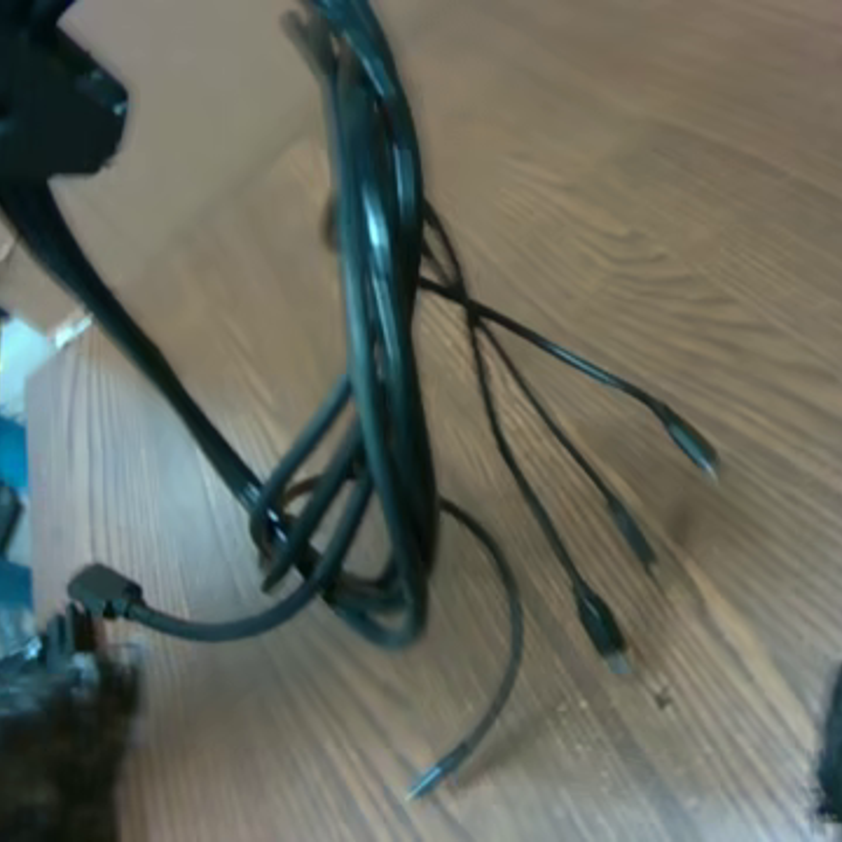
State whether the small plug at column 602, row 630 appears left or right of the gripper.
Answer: Right.
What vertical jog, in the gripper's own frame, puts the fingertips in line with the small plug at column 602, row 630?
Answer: 18.0 cm down.
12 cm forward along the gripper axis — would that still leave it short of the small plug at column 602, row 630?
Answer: Yes.
